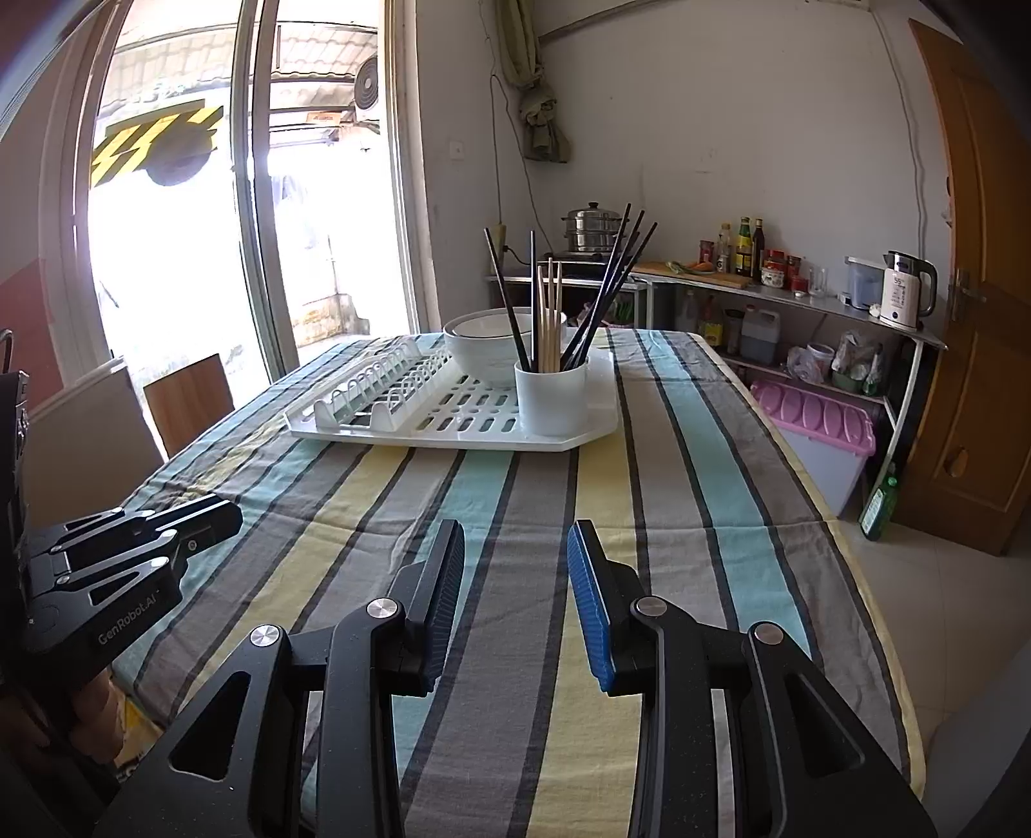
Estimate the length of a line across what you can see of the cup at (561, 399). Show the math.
True size ≈ 6.3 cm
Endpoints: (518, 401), (586, 399)
Size in the image = √((586 − 518)² + (401 − 399)²) = 68 px
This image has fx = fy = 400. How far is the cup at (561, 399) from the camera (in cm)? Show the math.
Distance = focal length × true size / size in the image = 400 × 6.3 / 68 = 37.1 cm
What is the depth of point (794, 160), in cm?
100.2
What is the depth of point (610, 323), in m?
1.462
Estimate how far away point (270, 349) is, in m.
1.186
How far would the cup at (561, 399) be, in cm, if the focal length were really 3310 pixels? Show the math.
Distance = focal length × true size / size in the image = 3310 × 6.3 / 68 = 306.7 cm
